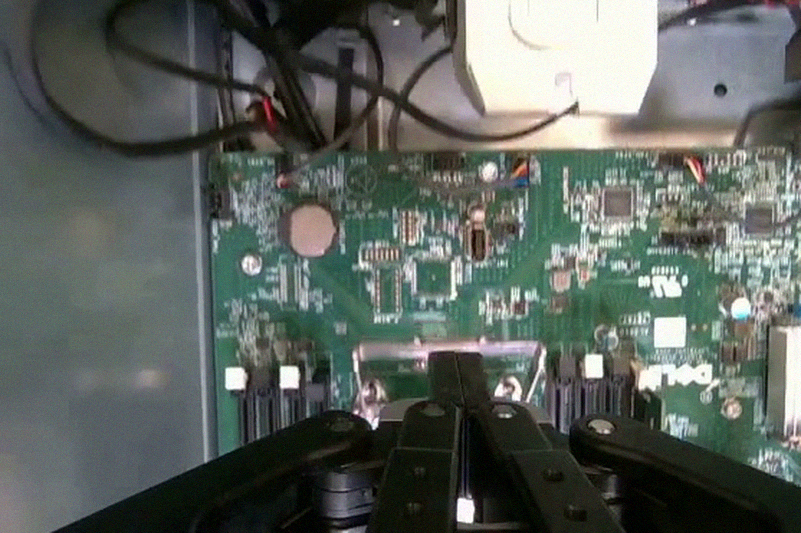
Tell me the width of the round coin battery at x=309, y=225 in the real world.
2.2 cm
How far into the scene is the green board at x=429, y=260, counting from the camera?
22.7 cm
